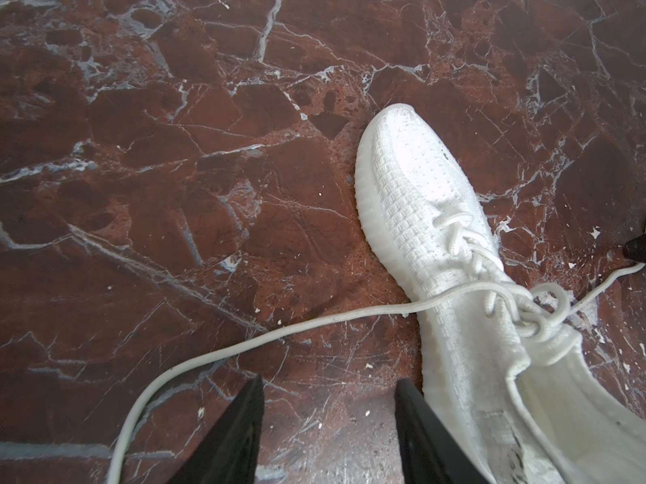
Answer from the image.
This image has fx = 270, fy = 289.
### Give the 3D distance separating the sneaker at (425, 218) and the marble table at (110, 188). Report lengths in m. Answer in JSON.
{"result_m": 0.195}

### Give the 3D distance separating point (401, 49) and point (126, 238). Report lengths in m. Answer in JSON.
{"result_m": 0.272}

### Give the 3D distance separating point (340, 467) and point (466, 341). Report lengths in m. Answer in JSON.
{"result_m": 0.101}

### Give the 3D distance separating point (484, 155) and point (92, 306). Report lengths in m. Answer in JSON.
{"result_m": 0.312}

